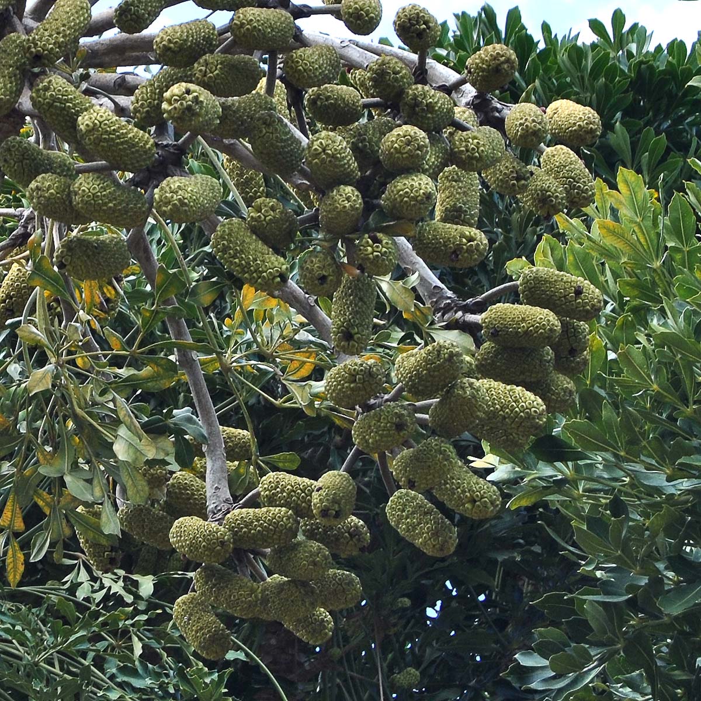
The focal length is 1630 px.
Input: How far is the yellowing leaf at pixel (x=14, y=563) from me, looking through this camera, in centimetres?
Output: Approx. 190.2 cm
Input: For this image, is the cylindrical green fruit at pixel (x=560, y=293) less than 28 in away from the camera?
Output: Nope
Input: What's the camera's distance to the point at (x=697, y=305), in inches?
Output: Approx. 71.7 in
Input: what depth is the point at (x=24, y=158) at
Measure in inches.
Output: Approx. 57.2 in
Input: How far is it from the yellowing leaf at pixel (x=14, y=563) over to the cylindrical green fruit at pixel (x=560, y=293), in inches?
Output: Approx. 30.6 in
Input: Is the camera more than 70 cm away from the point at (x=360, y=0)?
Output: Yep
